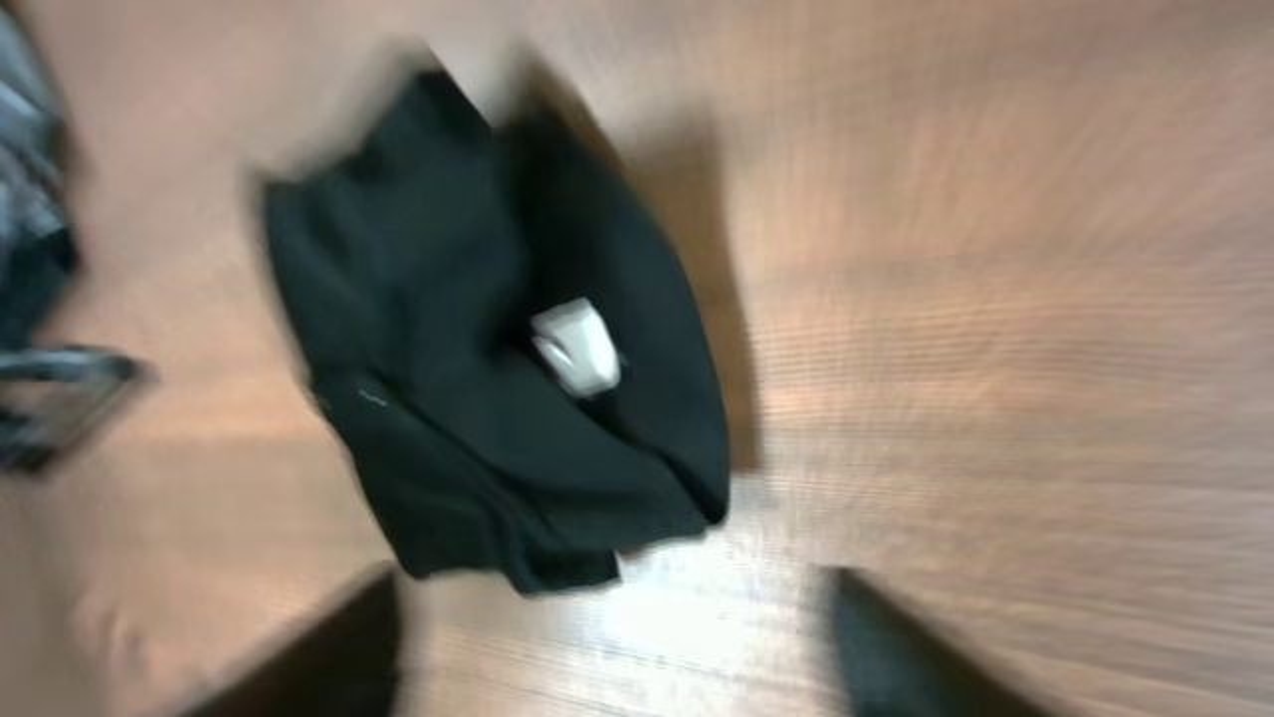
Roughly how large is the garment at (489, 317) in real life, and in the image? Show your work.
Physical size ≈ 21.8 cm
Edges: (386, 116), (617, 563)
Apparent size = √((617 - 386)² + (563 - 116)²) = 503 px
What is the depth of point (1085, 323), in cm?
19.6
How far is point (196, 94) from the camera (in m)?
0.391
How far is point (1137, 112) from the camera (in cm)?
17.8
